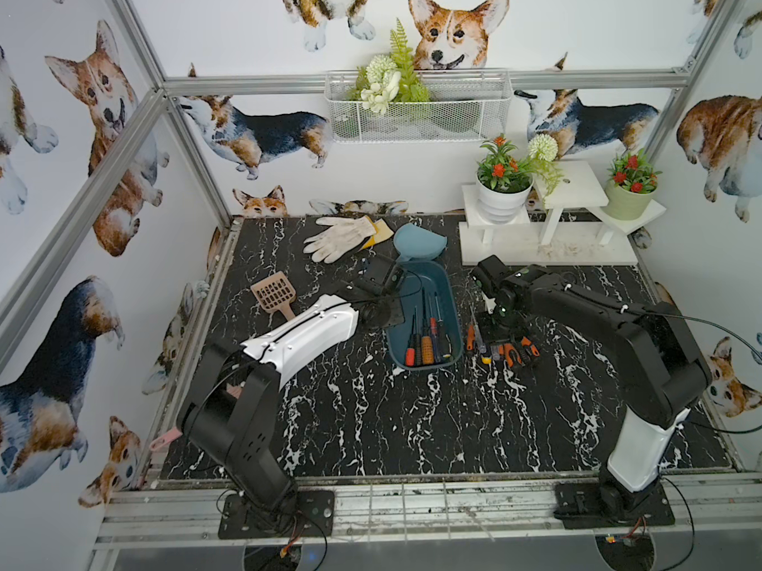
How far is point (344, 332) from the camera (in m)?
0.615
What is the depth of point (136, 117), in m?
0.855
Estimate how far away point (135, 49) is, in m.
0.858
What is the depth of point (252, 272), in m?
1.121
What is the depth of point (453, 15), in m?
0.861
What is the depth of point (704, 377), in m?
0.513
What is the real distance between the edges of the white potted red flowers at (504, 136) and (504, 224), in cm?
20.3
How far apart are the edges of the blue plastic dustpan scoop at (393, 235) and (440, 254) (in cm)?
14.4
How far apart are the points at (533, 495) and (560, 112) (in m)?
0.857
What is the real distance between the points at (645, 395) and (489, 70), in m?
0.742
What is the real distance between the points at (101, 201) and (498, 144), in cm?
75.6
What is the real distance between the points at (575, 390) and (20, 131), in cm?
107.7
